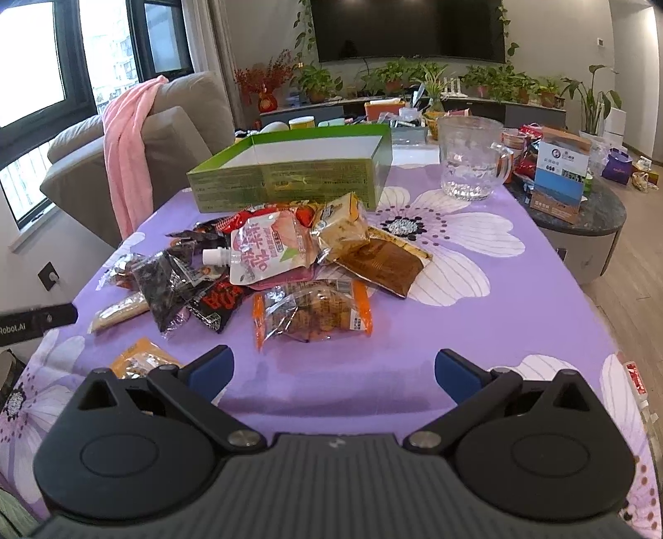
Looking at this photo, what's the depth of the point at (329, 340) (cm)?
21.6 cm.
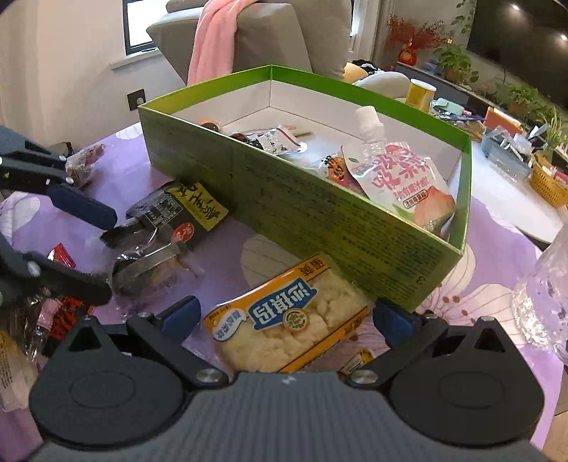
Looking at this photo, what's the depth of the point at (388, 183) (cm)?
14.8 cm.
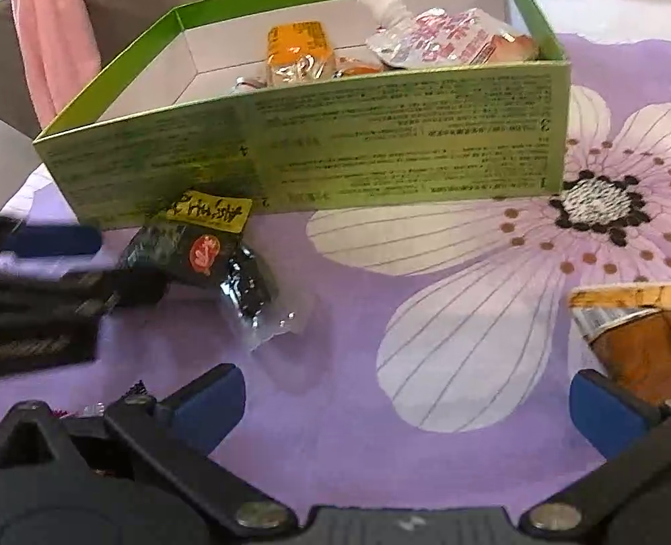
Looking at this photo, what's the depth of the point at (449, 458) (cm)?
14.8 cm.
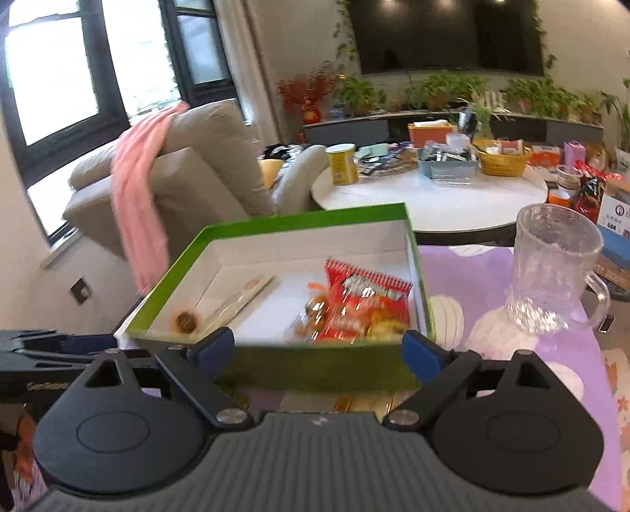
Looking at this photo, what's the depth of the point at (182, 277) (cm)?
33.4 cm.
